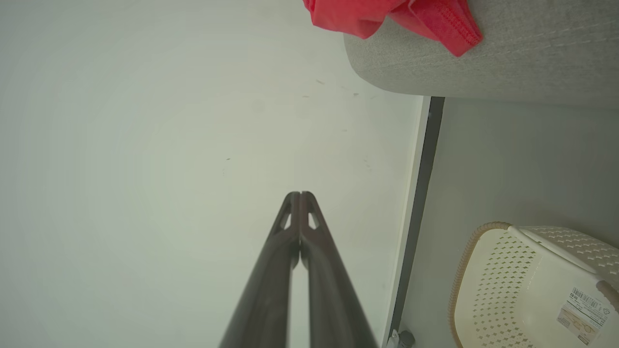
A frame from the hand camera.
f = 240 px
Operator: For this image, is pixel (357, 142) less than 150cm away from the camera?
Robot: yes
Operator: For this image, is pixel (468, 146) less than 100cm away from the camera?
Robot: yes
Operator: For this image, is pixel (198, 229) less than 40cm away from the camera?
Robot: no
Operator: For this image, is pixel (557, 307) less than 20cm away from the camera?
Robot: no
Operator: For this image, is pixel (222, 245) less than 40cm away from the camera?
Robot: no
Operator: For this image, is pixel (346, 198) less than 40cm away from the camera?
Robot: no
